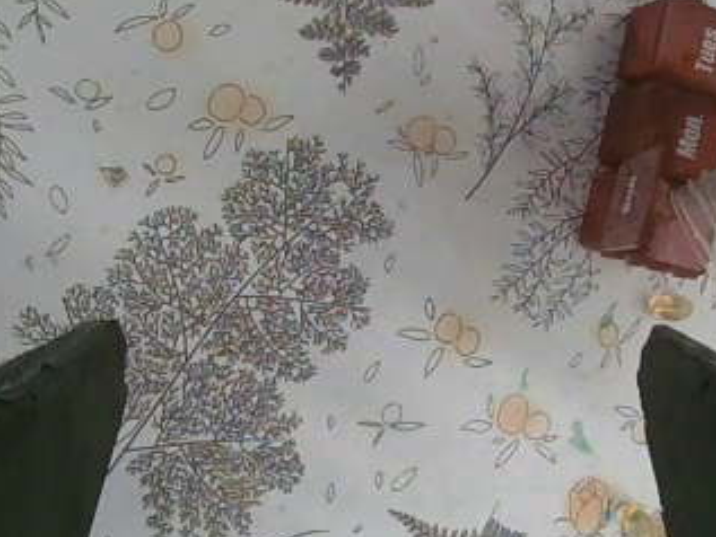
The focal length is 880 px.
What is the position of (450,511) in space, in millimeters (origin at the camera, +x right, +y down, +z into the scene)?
(29, 76, 280)

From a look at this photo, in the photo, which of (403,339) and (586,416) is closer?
(403,339)

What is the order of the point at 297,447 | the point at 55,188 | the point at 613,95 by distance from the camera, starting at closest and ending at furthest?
the point at 55,188 → the point at 297,447 → the point at 613,95

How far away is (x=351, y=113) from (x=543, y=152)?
0.066 m

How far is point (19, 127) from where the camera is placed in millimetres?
233

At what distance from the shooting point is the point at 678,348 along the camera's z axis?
13.0cm

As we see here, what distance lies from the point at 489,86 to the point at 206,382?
0.125 meters

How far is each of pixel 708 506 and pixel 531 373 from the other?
0.170 meters

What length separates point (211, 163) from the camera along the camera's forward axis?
24.9cm

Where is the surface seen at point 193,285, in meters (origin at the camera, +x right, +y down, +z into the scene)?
(-0.046, 0.005, 0.250)

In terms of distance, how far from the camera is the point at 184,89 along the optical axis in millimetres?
245

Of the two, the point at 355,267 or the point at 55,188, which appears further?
the point at 355,267

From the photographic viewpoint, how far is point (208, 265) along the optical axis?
0.251 m

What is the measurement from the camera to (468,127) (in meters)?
0.273

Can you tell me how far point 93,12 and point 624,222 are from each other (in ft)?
0.538

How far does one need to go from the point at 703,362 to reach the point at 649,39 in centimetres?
17.7

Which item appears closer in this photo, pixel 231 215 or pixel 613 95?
pixel 231 215

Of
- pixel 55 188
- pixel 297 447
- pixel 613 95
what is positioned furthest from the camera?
pixel 613 95

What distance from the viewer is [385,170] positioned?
0.266 metres

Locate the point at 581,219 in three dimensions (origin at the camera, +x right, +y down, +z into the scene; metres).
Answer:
(0.073, -0.016, 0.285)

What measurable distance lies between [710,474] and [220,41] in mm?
182

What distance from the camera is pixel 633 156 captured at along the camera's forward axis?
269 mm

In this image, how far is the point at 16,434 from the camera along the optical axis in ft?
0.360
